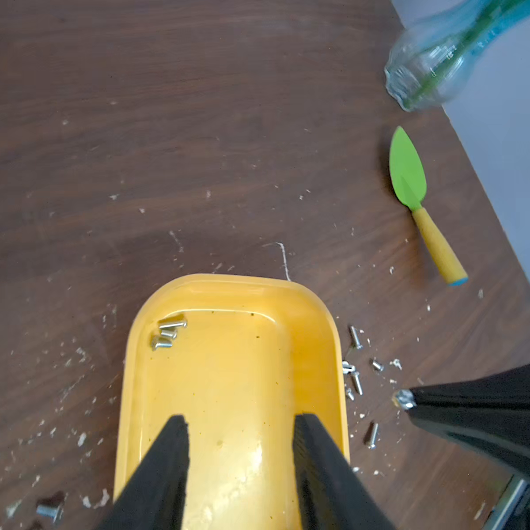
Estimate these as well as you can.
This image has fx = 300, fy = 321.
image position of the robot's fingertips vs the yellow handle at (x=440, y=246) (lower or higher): lower
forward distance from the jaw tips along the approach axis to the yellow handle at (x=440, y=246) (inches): 11.4
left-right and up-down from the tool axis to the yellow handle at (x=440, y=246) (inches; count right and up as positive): [10.3, -2.7]
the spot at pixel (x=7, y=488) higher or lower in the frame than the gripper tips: lower
